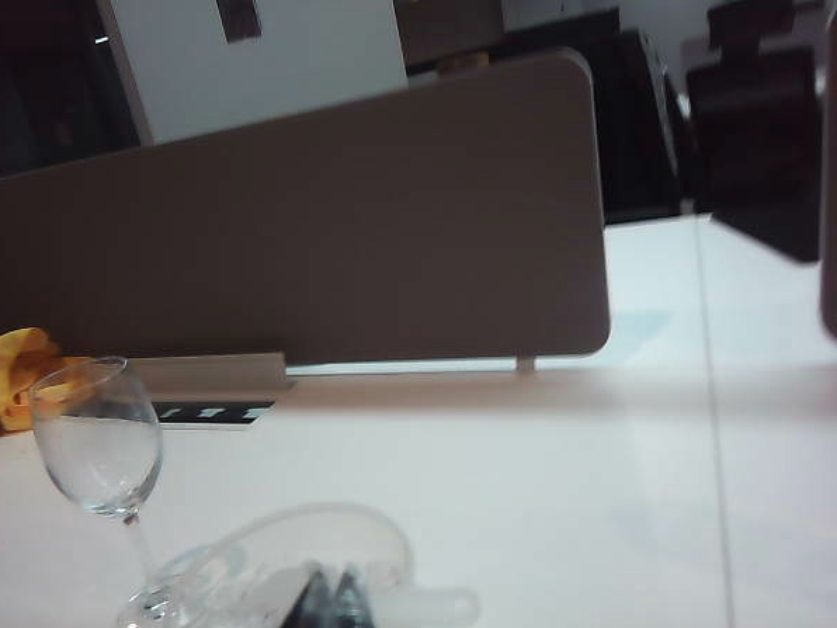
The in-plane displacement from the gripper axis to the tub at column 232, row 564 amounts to 11 cm left and 28 cm down.
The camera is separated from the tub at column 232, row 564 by 44 cm.
